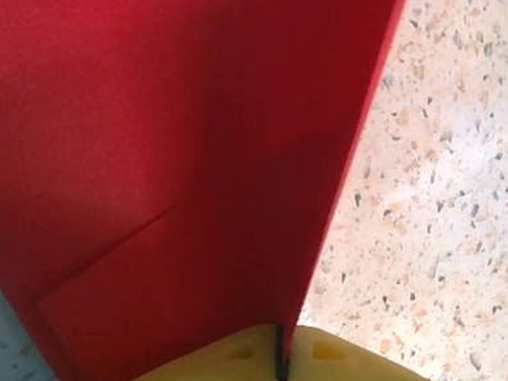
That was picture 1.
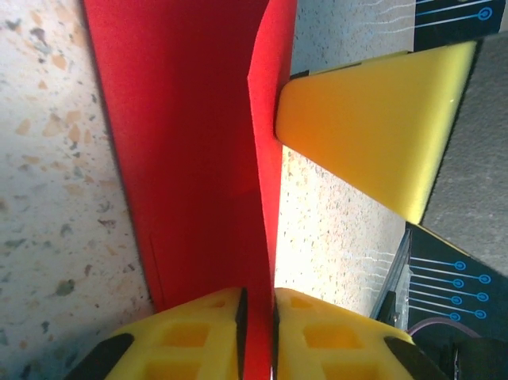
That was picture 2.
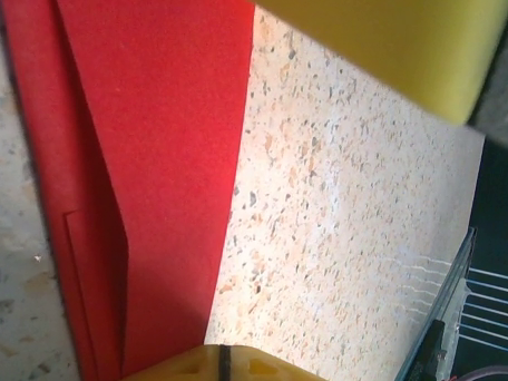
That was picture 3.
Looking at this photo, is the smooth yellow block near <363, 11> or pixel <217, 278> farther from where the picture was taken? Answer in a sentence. For the smooth yellow block near <363, 11> versus pixel <217, 278>, the deeper object is pixel <217, 278>.
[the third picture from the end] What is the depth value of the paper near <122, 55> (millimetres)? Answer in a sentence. In camera coordinates, the paper near <122, 55> has a depth of 83 millimetres.
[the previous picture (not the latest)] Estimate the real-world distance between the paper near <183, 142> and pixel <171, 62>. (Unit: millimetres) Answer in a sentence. The real-world distance between the paper near <183, 142> and pixel <171, 62> is approximately 19 millimetres.
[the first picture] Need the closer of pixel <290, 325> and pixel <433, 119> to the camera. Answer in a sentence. Weighing pixel <290, 325> against pixel <433, 119> for camera distance, the nearer is pixel <290, 325>.
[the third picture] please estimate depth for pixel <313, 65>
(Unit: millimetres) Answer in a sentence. The distance from the camera to pixel <313, 65> comes out to 118 millimetres.
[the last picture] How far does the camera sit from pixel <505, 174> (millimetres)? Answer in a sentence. Pixel <505, 174> has a depth from the camera of 568 millimetres.
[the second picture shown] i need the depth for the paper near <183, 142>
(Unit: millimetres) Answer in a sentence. The estimated depth of the paper near <183, 142> from the camera is 79 millimetres.
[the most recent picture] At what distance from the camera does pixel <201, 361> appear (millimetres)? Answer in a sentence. Looking through the camera, pixel <201, 361> is about 79 millimetres away.
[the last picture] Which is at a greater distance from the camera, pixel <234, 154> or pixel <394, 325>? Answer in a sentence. Out of pixel <234, 154> and pixel <394, 325>, the one further from the camera is pixel <394, 325>.
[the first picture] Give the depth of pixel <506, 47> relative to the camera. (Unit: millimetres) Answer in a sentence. Pixel <506, 47> sits 125 millimetres from the camera.
